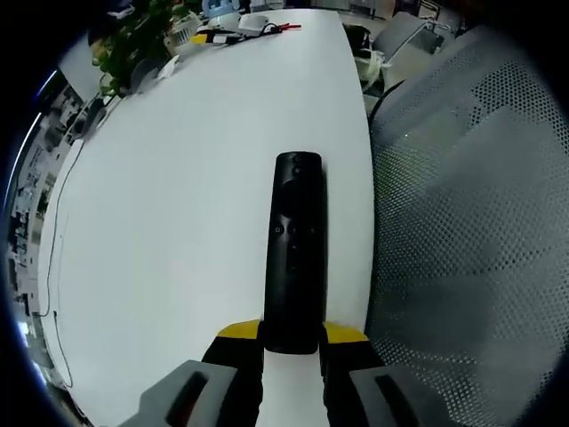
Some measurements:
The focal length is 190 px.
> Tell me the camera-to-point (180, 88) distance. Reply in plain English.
It's roughly 0.220 metres from the lens.
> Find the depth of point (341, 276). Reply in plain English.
Approximately 0.128 metres.
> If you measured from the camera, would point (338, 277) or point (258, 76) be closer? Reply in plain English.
I'd say point (338, 277).
